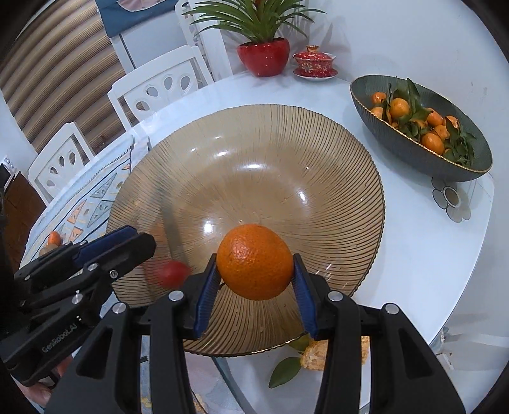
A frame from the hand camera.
**Question:** Can you measure the orange at x=255, y=260 to the bowl at x=405, y=148?
A) 20.6cm
B) 13.7cm
**Answer:** A

**Question:** Can the hand, opened 2cm, get around the orange at x=255, y=260?
A) No
B) Yes
**Answer:** A

